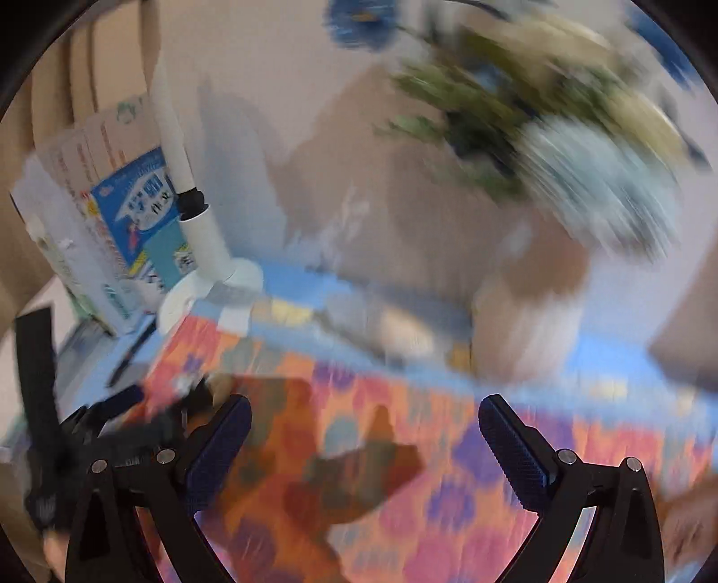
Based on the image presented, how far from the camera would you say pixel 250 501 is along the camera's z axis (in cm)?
16.8

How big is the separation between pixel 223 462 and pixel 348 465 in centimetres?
13.2

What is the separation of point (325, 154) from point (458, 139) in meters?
0.15

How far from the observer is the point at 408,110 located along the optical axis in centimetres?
18.2

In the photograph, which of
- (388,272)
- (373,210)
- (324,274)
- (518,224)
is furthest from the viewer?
(324,274)

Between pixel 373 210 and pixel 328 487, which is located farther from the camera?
pixel 373 210

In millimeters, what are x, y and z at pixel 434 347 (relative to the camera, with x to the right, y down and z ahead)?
(70, 29, 263)

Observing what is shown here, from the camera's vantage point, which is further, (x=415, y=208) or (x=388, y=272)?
(x=388, y=272)

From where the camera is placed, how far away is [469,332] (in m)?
0.27

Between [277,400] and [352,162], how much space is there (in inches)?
9.13

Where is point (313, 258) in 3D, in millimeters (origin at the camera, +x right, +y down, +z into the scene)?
(-64, -76, 346)

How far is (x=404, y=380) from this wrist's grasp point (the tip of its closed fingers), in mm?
113

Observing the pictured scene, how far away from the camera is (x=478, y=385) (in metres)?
0.23

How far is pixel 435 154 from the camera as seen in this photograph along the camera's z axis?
0.676ft

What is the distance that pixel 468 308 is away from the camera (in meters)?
0.30

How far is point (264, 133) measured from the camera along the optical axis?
233 mm

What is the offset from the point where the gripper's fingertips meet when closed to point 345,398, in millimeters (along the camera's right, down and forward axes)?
(-15, 31, 98)

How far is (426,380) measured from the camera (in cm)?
23.4

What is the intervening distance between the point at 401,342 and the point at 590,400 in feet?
0.67

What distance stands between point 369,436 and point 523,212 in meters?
0.24

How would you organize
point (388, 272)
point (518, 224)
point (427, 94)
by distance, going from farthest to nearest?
point (388, 272), point (518, 224), point (427, 94)

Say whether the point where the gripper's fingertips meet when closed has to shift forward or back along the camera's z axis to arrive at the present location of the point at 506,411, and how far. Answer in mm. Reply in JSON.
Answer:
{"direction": "back", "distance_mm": 40}

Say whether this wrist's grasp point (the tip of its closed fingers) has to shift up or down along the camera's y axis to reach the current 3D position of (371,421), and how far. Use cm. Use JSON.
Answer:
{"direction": "down", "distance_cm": 4.7}

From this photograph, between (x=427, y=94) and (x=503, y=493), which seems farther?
(x=503, y=493)

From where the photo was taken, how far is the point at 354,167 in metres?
0.24

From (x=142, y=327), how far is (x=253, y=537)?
33.1 cm

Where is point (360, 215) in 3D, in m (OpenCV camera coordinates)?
(-0.003, -0.108, 0.280)
